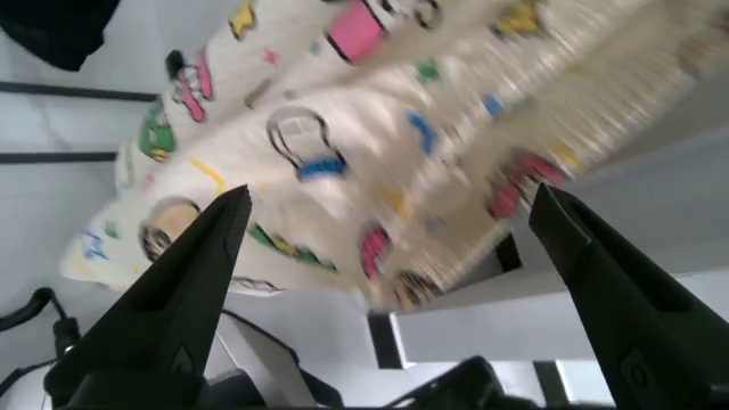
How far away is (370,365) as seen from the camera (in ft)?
3.311

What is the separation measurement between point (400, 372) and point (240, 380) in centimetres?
62.5

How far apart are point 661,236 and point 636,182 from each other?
17.1cm

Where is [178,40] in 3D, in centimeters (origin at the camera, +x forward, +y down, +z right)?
(93.8, -42.2, -46.6)

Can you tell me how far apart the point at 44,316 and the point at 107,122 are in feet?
1.293

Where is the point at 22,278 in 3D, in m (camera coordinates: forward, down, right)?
(0.618, 0.122, -0.570)

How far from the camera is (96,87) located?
30.78 inches

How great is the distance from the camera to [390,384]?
1.023 meters

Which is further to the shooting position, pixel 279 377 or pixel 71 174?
pixel 71 174

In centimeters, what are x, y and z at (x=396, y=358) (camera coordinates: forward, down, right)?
(98.1, 40.3, 9.5)

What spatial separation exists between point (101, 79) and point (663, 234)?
4.675 ft

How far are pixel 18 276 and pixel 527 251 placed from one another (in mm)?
1475

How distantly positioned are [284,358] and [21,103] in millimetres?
683

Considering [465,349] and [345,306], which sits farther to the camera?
[345,306]

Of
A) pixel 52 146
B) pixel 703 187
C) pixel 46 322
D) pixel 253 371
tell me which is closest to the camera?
pixel 253 371

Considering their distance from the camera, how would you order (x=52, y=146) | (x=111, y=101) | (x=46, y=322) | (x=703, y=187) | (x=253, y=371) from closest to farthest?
1. (x=253, y=371)
2. (x=46, y=322)
3. (x=52, y=146)
4. (x=111, y=101)
5. (x=703, y=187)

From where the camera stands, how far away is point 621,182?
3.610 ft

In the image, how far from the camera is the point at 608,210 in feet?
3.700

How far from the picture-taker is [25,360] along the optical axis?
1.944 feet

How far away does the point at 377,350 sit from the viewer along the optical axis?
102.2 cm

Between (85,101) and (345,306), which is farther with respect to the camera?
(345,306)

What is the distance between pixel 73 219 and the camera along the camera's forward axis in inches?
27.03

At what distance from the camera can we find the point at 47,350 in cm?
61.2
